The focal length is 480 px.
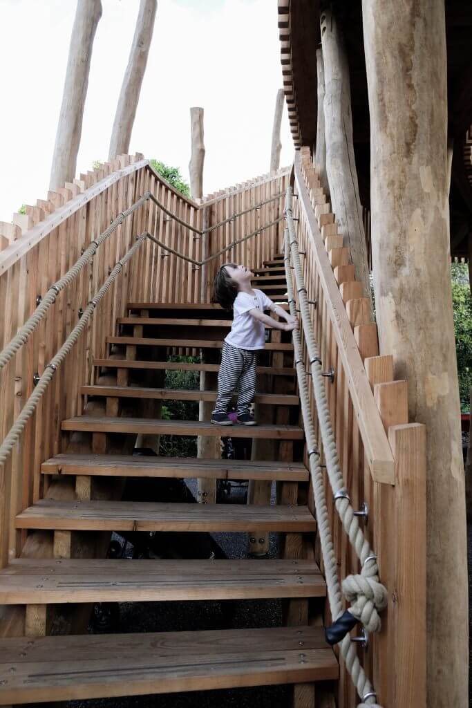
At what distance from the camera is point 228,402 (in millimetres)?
3145

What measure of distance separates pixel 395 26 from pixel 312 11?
2255 mm

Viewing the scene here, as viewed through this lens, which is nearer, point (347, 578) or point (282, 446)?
point (347, 578)

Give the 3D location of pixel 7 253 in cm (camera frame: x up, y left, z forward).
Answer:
(45, 101, 213)

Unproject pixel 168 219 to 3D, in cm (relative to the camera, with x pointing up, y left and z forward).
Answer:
(165, 82, 588)

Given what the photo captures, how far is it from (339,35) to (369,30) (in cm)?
187

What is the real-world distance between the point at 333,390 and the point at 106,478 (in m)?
1.43

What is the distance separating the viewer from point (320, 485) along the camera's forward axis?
1768 millimetres

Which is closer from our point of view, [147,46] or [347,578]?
[347,578]

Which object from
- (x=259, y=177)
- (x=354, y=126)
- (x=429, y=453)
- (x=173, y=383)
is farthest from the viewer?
(x=173, y=383)

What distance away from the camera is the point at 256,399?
10.4 ft

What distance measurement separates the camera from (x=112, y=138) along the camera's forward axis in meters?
6.75

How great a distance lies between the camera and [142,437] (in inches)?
280

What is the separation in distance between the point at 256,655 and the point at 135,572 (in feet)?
2.01

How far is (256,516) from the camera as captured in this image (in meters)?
2.30

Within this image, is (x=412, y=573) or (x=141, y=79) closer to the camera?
(x=412, y=573)

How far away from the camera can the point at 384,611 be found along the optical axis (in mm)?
1253

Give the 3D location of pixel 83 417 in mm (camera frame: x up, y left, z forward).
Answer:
(-395, 943, 2967)

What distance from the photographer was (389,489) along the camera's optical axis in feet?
4.13

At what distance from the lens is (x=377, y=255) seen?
1705 millimetres

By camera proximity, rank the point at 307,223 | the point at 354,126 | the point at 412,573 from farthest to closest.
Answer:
the point at 354,126, the point at 307,223, the point at 412,573

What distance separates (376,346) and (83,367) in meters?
2.19

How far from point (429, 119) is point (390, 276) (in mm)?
563
